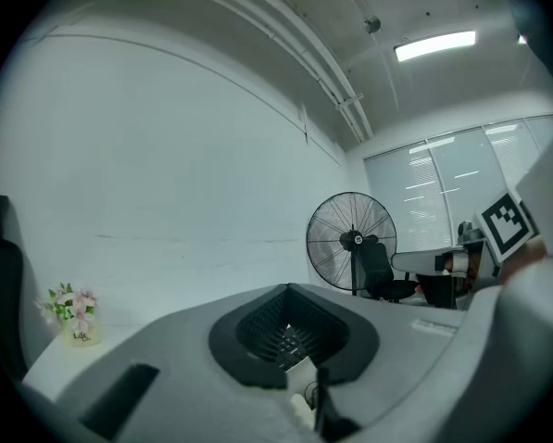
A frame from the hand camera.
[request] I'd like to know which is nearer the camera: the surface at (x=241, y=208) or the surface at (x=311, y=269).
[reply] surface at (x=241, y=208)
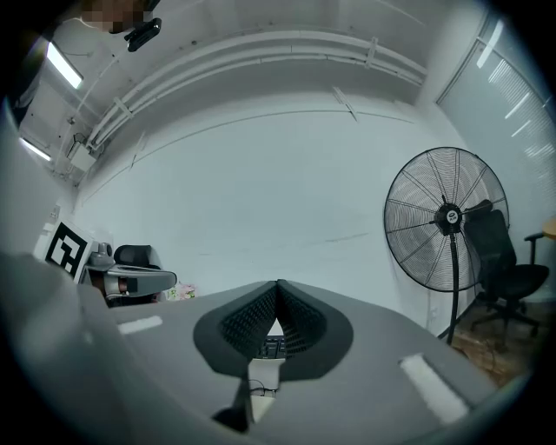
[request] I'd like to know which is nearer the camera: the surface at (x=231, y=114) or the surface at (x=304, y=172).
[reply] surface at (x=304, y=172)
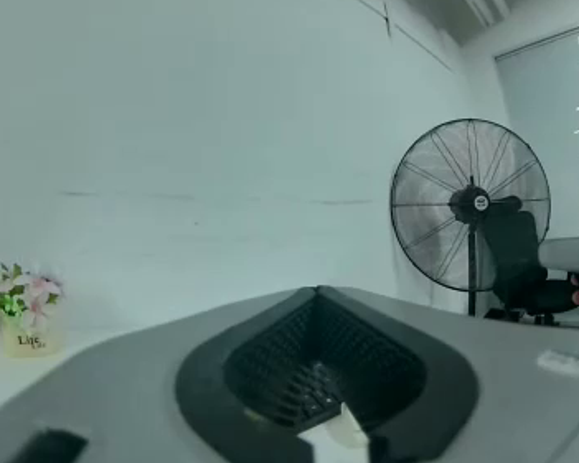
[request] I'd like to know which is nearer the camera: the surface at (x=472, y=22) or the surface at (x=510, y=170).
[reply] surface at (x=510, y=170)
